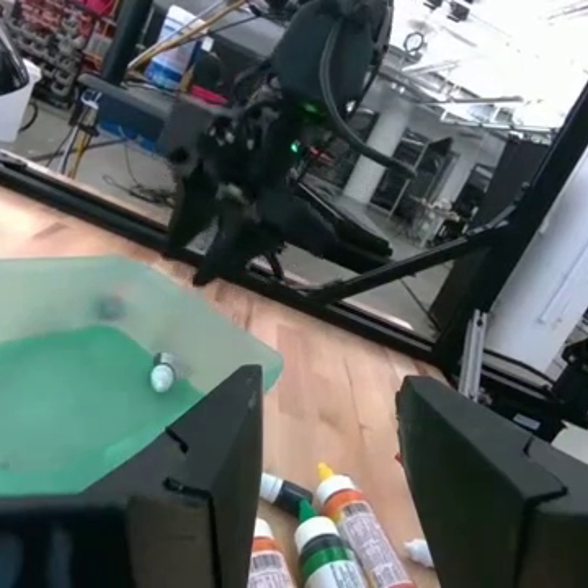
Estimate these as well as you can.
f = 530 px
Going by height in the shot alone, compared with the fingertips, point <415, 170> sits higher.
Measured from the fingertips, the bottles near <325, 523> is 0.233 meters away.
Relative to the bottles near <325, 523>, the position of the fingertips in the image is higher.
